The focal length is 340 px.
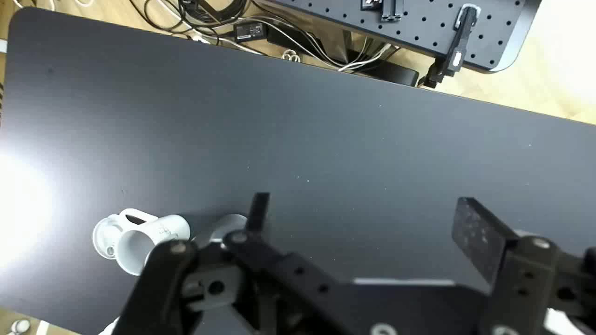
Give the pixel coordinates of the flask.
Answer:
(226, 225)

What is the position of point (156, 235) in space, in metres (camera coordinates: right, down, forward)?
(-0.250, 0.115, 0.595)

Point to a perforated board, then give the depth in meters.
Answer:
[419, 28], 0.544 meters

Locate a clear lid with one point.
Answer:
(104, 236)

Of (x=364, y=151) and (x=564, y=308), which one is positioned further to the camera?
(x=364, y=151)

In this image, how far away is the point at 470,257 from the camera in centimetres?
14.5

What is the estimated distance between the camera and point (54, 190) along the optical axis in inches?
29.79

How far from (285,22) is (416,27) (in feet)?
3.00

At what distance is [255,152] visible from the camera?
0.67 m

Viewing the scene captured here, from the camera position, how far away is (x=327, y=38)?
3.419 ft

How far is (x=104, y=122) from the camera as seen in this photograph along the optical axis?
2.348 ft

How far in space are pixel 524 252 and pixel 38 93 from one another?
90.8cm

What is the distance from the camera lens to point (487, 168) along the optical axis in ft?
1.98

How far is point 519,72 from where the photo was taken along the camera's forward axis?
49.65 inches

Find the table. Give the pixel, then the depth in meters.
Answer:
[326, 139], 0.643 meters

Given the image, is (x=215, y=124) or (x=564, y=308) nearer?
(x=564, y=308)

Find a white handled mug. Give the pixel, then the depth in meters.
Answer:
[172,227], 0.657 meters

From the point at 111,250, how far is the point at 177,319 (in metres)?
0.77

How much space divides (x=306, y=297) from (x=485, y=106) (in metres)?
0.62

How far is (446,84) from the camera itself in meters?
1.31

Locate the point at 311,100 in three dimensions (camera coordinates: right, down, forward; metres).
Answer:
(0.022, -0.130, 0.639)

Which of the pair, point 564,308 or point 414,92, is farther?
point 414,92
